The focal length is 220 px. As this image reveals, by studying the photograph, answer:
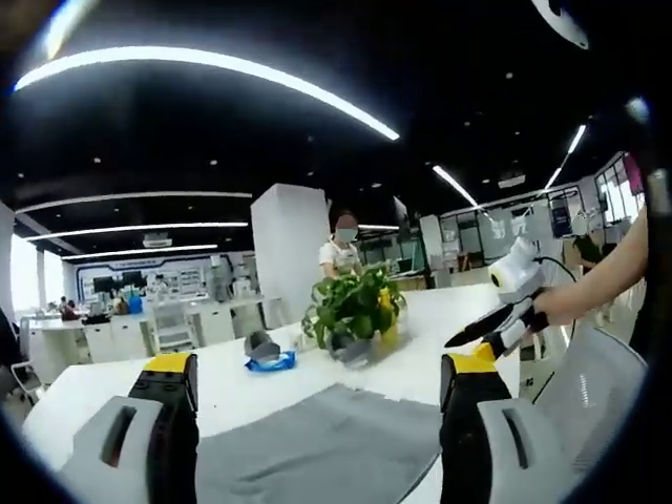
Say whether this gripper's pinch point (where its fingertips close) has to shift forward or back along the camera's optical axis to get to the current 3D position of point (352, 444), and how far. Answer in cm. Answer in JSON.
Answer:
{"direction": "forward", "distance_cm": 15.0}

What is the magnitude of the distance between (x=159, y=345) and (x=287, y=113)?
122.18 inches

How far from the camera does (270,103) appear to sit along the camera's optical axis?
2.003m

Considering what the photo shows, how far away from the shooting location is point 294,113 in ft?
7.400

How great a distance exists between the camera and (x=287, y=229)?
3.621 m

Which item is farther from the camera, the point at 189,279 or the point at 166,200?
the point at 189,279

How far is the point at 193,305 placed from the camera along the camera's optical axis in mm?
2691

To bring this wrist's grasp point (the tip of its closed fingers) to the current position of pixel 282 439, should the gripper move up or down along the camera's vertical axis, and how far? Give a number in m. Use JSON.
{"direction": "down", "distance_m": 0.295}

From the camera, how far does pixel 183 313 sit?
7.362 ft

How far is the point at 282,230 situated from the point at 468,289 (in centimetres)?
289.1

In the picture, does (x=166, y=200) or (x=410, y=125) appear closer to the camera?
(x=410, y=125)

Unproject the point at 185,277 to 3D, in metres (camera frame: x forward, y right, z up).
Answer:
(5.574, -4.209, -0.668)

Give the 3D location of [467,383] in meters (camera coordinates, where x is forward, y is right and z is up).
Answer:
(0.071, 0.061, -0.056)

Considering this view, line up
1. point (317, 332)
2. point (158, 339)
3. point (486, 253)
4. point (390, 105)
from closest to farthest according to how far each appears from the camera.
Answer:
point (317, 332) < point (158, 339) < point (390, 105) < point (486, 253)

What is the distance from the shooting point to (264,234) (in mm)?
3976

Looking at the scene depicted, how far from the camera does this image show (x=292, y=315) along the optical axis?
3.345 metres

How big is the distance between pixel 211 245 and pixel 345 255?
18.413ft

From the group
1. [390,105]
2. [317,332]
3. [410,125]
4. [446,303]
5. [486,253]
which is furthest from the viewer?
[486,253]

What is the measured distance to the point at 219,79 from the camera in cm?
144.6

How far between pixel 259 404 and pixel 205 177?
11.773 feet

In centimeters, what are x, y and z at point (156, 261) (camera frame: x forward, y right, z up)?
(520.2, -510.8, -20.6)

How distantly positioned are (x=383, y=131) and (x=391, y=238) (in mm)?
3261

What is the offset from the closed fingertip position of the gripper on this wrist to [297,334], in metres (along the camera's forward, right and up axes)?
(0.690, -0.114, -0.255)

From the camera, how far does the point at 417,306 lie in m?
1.242

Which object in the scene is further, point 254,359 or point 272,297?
point 272,297

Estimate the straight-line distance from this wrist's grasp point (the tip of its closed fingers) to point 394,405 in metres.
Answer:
0.391

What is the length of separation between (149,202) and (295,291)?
344.0cm
